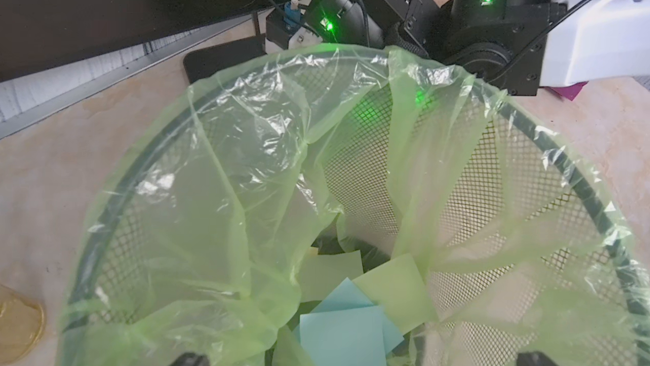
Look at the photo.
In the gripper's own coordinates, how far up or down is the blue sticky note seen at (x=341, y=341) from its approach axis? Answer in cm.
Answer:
16.7 down
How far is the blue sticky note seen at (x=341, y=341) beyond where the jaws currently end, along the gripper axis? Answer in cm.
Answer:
12.8
